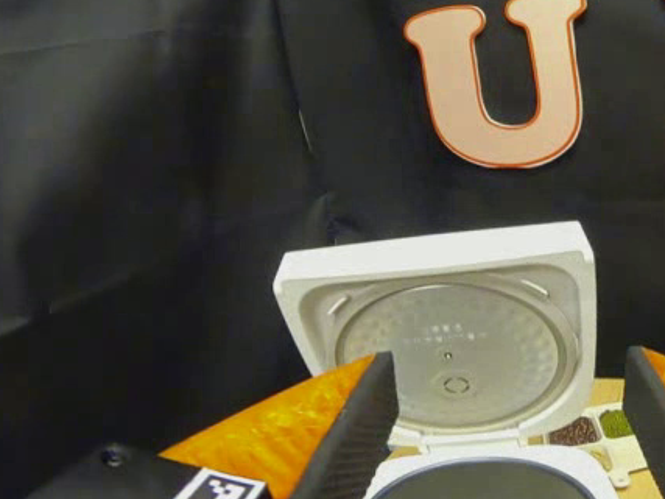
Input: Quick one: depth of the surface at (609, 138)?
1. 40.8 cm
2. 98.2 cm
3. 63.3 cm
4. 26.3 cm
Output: 3
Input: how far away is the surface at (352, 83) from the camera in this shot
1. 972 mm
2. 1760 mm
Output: 1
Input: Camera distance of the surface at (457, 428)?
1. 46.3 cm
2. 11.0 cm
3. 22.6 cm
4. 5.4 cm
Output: 1
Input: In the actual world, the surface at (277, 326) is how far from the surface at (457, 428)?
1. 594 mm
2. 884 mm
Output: 1
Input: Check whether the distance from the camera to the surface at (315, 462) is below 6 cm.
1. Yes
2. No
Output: 2
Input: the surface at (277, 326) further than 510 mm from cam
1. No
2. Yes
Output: 2
